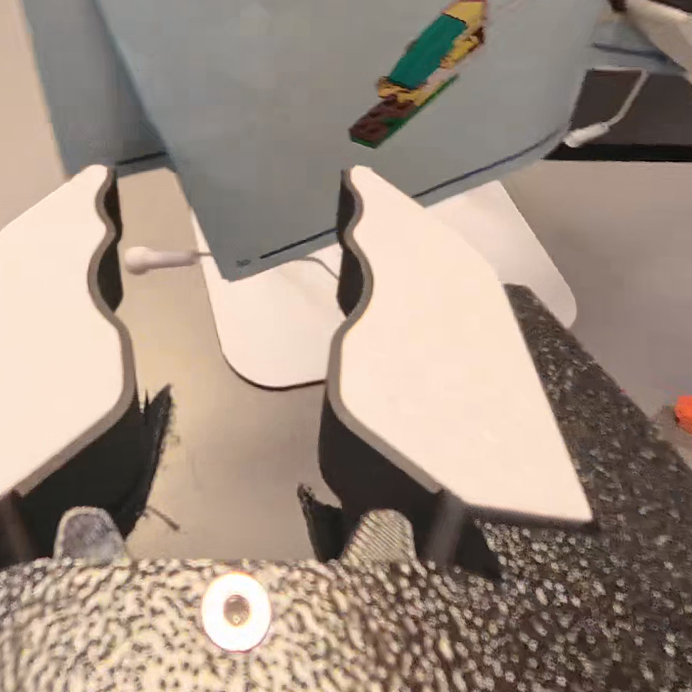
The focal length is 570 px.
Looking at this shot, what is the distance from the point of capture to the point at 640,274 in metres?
0.430

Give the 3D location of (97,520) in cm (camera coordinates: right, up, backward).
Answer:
(-2.6, -1.7, -6.1)

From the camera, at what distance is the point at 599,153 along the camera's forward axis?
0.484 metres

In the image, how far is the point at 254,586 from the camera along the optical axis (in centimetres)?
5.7

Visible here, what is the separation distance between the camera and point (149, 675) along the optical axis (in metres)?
0.051

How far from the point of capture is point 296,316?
1.116 feet

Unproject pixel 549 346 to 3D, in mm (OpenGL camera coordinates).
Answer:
(27, 2, -91)

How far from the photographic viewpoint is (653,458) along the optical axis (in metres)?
0.080

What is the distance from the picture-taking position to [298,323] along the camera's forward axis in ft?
1.110

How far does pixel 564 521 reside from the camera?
7.2cm

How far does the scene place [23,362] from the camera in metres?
0.073
